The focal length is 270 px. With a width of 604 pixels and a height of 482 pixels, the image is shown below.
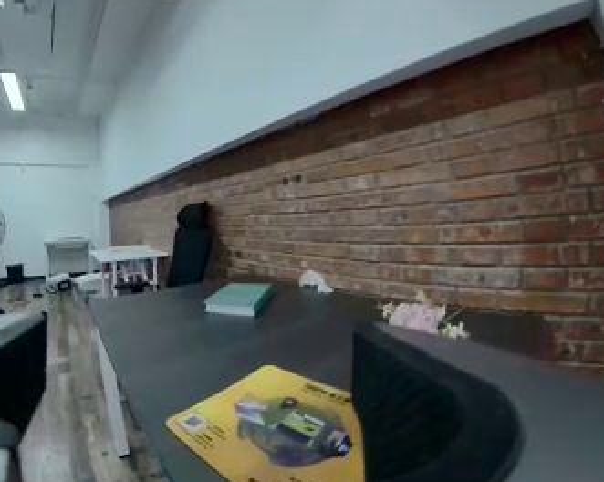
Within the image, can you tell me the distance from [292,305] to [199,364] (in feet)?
1.45

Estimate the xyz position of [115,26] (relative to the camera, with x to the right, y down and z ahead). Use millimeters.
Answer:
(-1721, -2172, 1767)

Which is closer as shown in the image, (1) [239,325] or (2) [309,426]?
(2) [309,426]

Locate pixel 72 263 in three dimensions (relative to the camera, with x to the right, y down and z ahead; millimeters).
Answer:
(-3593, 553, 3416)

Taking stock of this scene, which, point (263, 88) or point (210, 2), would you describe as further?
point (210, 2)

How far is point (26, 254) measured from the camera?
295.9 centimetres

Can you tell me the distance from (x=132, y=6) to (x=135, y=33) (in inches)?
17.24

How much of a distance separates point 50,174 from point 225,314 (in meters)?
4.67

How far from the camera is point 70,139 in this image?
10.970 ft

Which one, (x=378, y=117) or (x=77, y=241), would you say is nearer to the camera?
(x=378, y=117)

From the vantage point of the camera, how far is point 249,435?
373mm

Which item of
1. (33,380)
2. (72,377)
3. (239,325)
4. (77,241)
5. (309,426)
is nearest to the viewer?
(33,380)

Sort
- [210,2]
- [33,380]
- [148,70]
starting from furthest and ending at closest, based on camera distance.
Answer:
[148,70]
[210,2]
[33,380]

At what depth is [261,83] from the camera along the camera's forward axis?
1035 mm

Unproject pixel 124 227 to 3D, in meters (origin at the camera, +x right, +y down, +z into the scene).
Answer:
(-2.354, -0.110, 3.192)

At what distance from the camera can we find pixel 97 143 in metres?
3.71

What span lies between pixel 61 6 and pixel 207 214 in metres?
2.55

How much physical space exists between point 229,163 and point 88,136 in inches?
162.46

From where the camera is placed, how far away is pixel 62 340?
1.75 metres

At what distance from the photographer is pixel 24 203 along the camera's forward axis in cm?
288.7

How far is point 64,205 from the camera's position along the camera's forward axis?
337.8 centimetres

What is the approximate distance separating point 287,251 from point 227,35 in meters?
1.12

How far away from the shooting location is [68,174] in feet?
11.10
